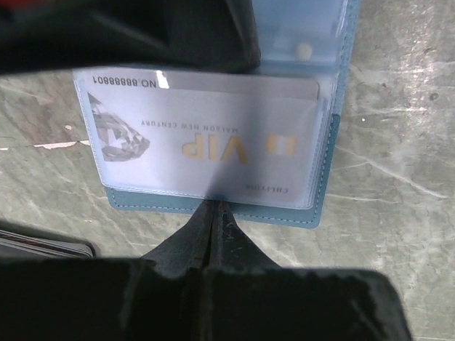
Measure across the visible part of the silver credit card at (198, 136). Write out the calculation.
Physical size ≈ 9.3 cm
Edges: (88, 129), (318, 144)
Size in pixels = sqrt((318 - 88)^2 + (144 - 129)^2) = 230 px
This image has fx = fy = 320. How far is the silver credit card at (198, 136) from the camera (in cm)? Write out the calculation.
Distance = focal length * physical size / size in pixels = 320 * 9.3 / 230 = 12.9 cm
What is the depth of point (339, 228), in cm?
15.1
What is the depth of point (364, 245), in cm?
15.3
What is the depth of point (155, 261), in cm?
7.5
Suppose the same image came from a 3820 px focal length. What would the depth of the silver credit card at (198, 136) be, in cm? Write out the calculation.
Distance = focal length * physical size / size in pixels = 3820 * 9.3 / 230 = 154.5 cm
